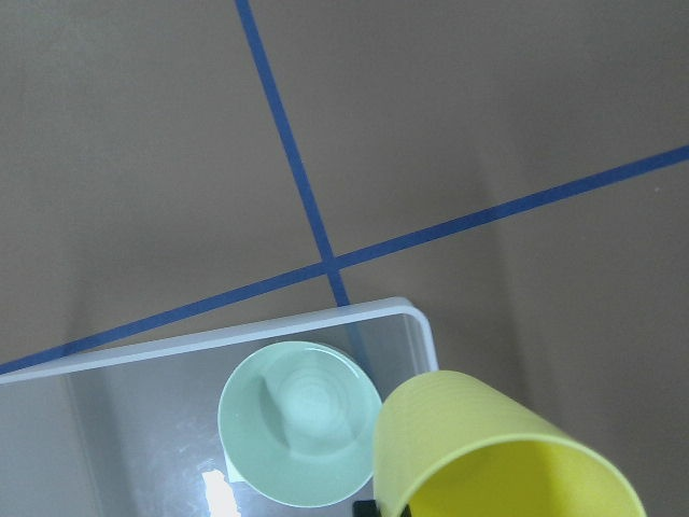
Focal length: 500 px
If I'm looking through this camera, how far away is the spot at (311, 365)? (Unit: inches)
It's roughly 15.3 inches from the lens.

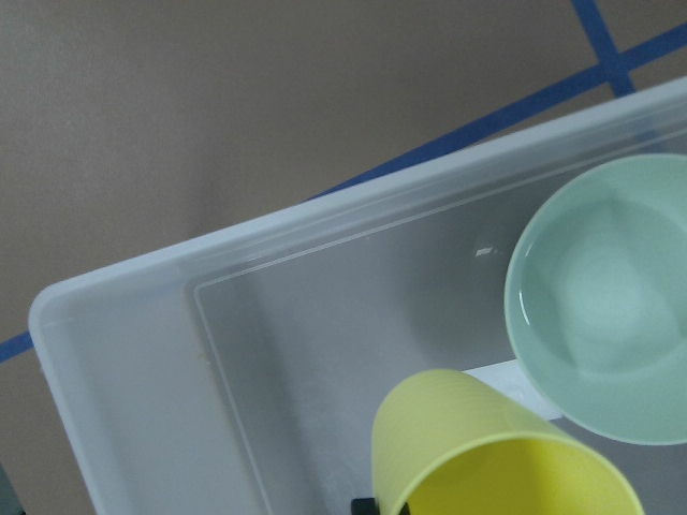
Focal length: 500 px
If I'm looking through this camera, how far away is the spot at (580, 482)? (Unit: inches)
It's roughly 6.9 inches from the lens.

